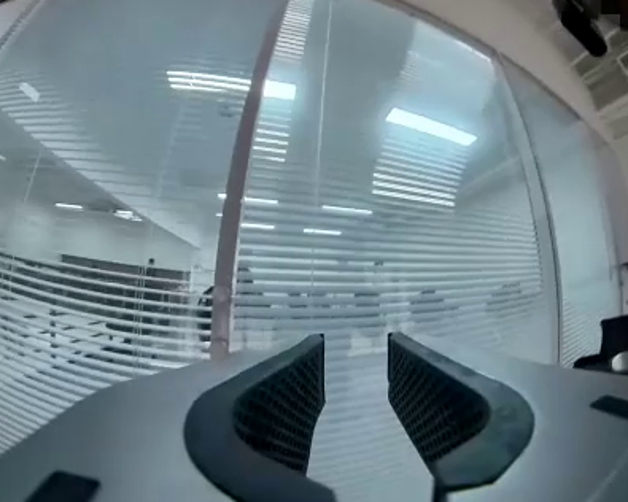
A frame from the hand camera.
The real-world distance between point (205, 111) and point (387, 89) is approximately 444 mm.
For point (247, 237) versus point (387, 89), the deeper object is point (387, 89).
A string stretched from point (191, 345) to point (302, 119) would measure 469 mm.
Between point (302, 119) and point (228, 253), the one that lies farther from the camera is point (302, 119).
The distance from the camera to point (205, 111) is 409 mm.
